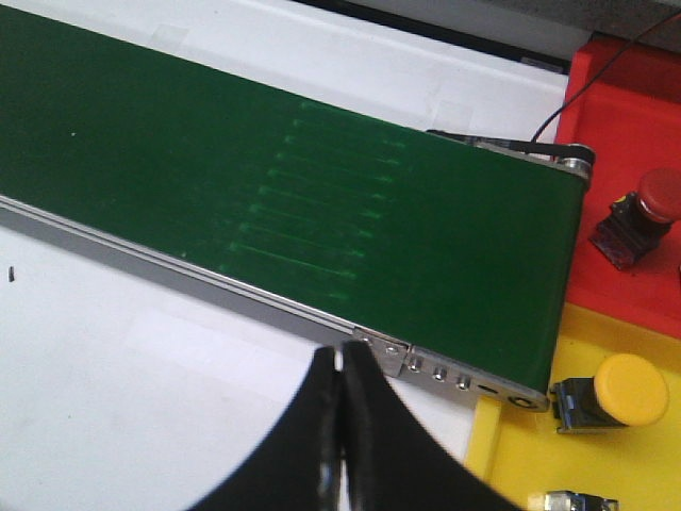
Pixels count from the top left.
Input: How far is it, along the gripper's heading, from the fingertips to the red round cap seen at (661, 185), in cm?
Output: Close to 22.1 centimeters.
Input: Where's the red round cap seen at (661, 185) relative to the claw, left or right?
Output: Right, that's it.
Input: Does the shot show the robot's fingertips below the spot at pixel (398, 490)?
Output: No.
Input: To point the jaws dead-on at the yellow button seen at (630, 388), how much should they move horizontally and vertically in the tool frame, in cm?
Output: Move the gripper 15.1 centimeters right and 9.6 centimeters down.
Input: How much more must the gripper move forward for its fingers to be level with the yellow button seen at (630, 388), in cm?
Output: I'd say 13.0 centimeters.
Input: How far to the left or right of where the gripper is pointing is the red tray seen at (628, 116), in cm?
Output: Best guess: 24.7 centimeters right.
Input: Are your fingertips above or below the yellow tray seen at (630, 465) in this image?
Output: In the image, the fingertips are above the yellow tray seen at (630, 465).
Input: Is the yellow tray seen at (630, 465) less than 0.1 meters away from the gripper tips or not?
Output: No
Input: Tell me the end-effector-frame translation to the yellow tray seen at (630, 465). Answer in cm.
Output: Measured from the fingertips in the gripper's own frame, the yellow tray seen at (630, 465) lies 18.1 centimeters right, 17.4 centimeters down and 15.8 centimeters forward.
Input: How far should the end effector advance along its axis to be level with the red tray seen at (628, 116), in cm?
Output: The red tray seen at (628, 116): 35.7 centimeters.
